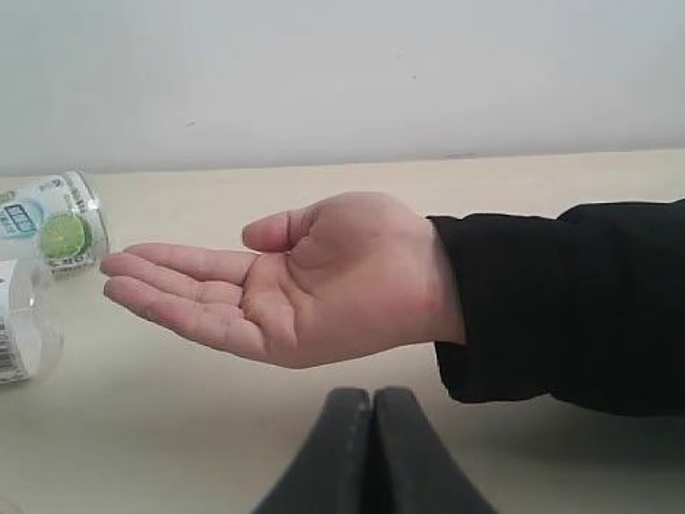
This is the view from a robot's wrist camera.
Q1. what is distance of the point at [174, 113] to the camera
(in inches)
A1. 26.4

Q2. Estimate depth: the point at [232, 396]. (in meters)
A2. 0.420

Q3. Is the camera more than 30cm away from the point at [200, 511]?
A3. yes

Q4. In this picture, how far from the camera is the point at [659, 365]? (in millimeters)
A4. 283

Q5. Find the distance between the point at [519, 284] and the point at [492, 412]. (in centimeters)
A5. 14.2

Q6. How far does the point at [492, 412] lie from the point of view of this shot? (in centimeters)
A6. 40.0

